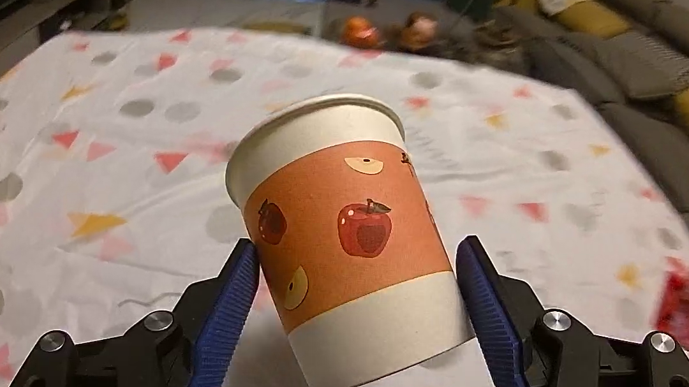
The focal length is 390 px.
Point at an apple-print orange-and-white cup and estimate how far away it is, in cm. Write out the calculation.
Pixel: (322, 182)
Opposite edges: (262, 269), (427, 206)
Apparent size = sqrt((427 - 262)^2 + (269 - 206)^2) = 177 px
Real size: about 5.0 cm
Distance from the camera = focal length * real size / apparent size = 390 * 5.0 / 177 = 11.0 cm
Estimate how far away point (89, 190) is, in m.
0.221
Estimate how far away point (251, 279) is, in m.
0.105
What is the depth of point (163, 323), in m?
0.070
